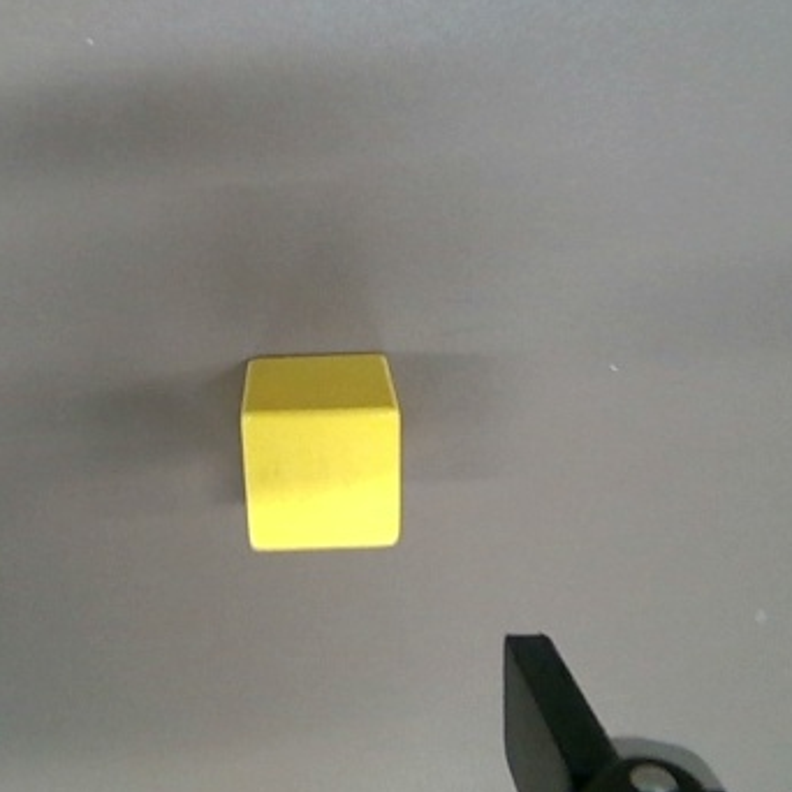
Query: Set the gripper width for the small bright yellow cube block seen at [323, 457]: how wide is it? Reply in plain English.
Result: The small bright yellow cube block seen at [323, 457]: about 0.050 meters.
